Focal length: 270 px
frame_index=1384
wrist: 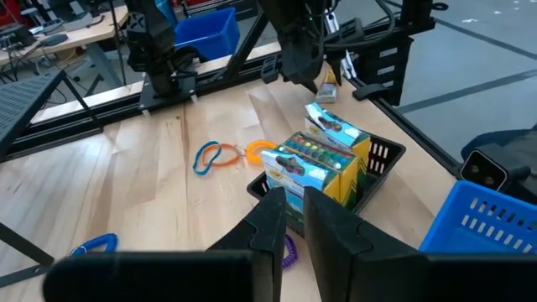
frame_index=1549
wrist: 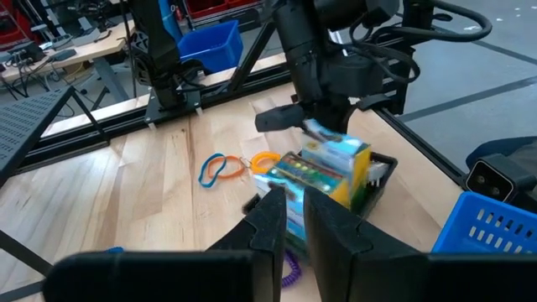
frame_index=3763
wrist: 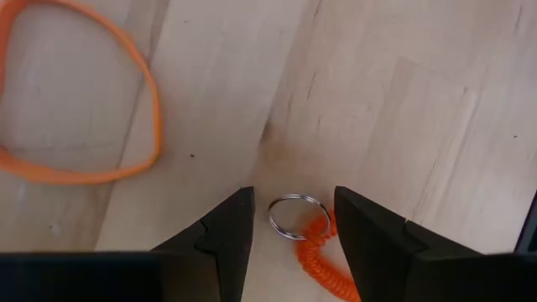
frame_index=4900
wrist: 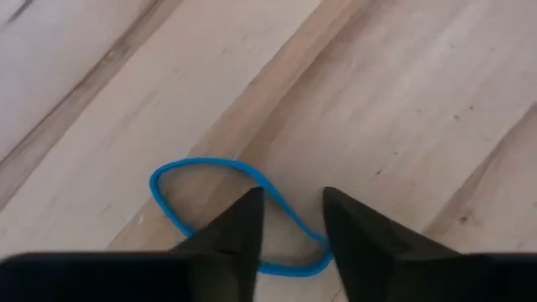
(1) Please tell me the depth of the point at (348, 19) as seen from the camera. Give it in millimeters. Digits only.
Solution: 102
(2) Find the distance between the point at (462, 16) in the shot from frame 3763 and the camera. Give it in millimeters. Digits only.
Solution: 118
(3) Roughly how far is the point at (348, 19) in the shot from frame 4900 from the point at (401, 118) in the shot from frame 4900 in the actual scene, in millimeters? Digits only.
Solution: 43
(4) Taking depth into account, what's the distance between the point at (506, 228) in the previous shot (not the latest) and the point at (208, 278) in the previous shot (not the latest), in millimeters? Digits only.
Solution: 159
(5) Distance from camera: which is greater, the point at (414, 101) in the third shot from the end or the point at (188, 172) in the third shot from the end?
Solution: point at (414, 101) in the third shot from the end
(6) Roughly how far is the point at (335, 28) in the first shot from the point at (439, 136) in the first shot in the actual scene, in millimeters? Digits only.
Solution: 1264
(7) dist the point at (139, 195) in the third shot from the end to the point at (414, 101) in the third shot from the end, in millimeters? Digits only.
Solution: 1899
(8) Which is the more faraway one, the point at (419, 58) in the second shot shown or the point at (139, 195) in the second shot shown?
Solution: point at (419, 58) in the second shot shown
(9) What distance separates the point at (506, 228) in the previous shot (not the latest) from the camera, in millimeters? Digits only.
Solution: 139
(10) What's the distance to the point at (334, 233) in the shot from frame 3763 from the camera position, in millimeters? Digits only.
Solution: 116
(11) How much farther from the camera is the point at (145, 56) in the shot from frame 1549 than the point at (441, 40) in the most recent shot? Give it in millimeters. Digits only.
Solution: 399
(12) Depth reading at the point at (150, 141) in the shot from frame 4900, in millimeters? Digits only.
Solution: 104
